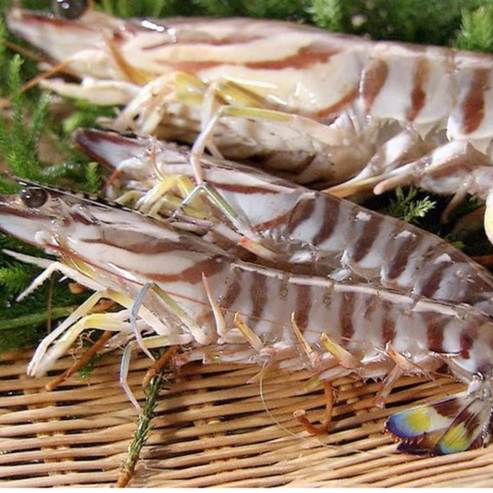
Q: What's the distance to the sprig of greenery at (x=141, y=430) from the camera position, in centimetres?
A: 36.2 centimetres
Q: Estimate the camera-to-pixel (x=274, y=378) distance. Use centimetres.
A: 39.0 centimetres
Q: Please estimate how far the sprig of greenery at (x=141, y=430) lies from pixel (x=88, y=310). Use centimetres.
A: 4.5 centimetres
